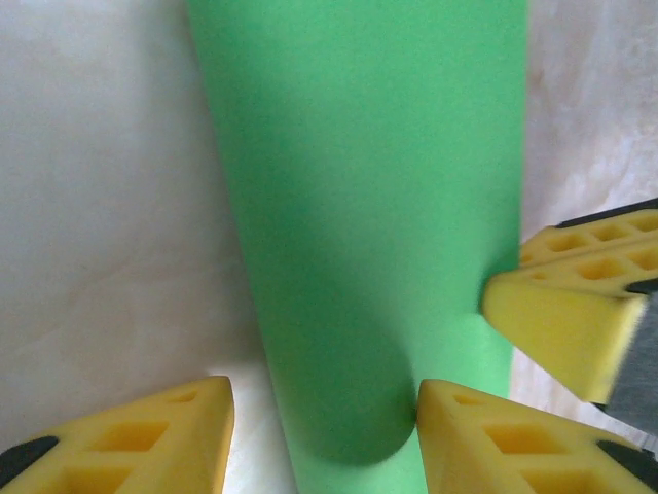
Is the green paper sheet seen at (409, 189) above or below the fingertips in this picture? Above
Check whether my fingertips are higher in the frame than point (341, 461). Yes
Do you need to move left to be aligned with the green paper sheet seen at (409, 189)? No
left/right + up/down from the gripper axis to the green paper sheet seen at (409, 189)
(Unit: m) 0.019 m to the right; 0.043 m up
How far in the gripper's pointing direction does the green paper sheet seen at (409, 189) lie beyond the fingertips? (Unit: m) 0.022 m
